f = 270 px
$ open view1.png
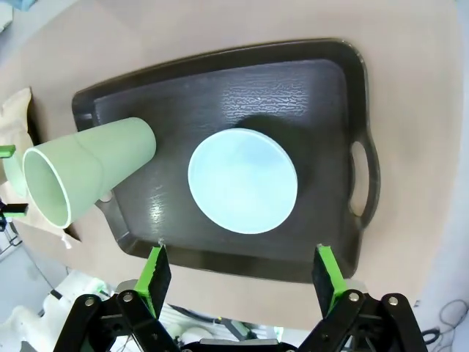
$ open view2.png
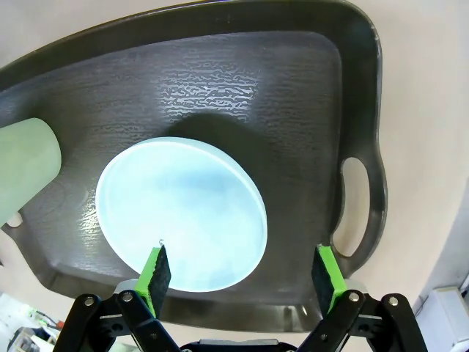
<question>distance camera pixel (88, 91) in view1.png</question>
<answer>That's 320 millimeters.</answer>
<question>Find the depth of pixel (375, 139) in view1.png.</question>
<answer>It's roughly 250 millimeters from the lens.</answer>
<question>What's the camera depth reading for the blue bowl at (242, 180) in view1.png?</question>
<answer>Roughly 257 millimeters.</answer>
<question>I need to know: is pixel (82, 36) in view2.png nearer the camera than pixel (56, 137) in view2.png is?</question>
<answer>Yes.</answer>
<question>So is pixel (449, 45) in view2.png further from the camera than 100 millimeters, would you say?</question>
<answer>Yes.</answer>
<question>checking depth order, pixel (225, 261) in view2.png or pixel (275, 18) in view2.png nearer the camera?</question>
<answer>Should be pixel (275, 18) in view2.png.</answer>
